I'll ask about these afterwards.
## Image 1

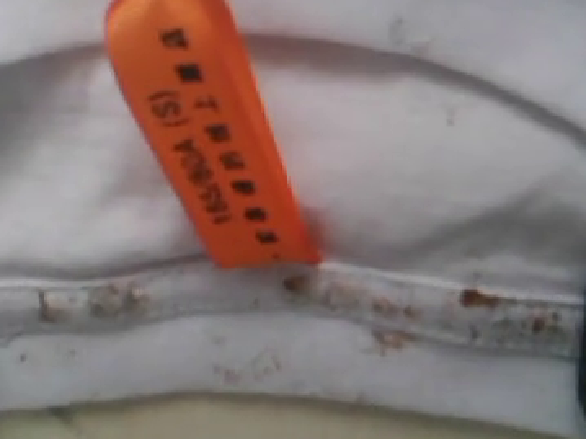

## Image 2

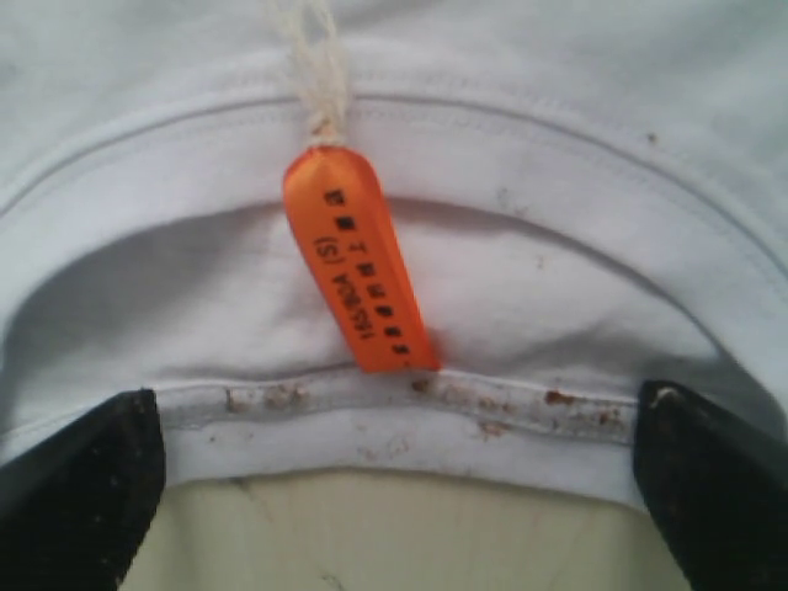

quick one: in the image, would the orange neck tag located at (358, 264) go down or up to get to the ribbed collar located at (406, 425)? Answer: Down
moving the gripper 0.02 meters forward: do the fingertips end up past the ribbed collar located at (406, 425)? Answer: Yep
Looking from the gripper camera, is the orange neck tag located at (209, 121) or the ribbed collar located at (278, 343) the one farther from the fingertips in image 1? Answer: The orange neck tag
